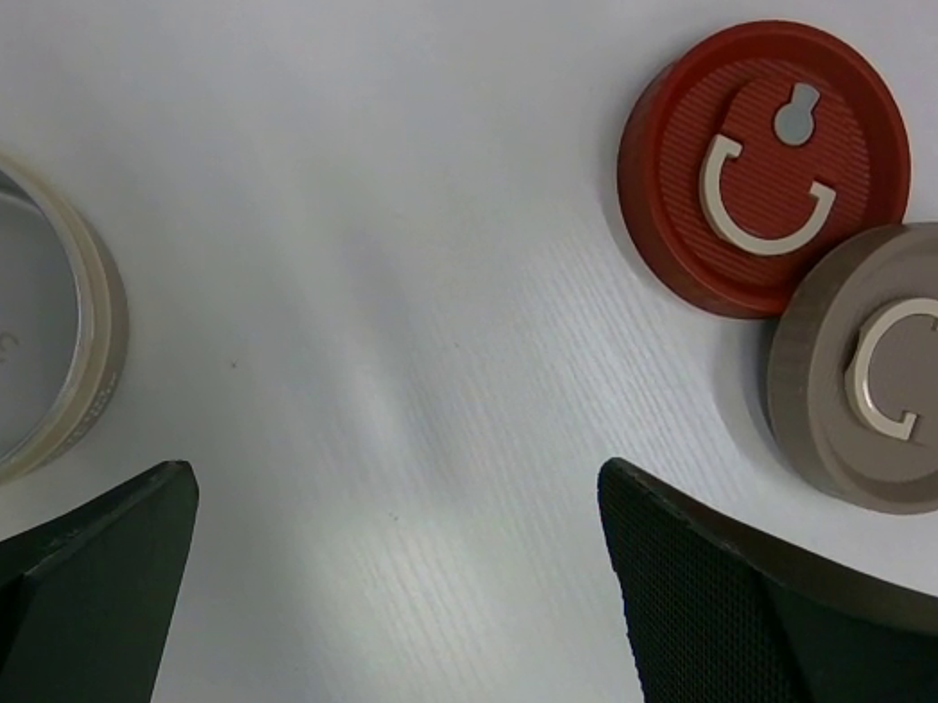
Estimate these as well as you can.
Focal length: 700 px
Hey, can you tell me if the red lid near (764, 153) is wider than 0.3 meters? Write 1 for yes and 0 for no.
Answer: 0
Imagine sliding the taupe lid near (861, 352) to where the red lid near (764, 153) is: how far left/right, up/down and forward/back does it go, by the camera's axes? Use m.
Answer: left 0.030, up 0.079, forward 0.012
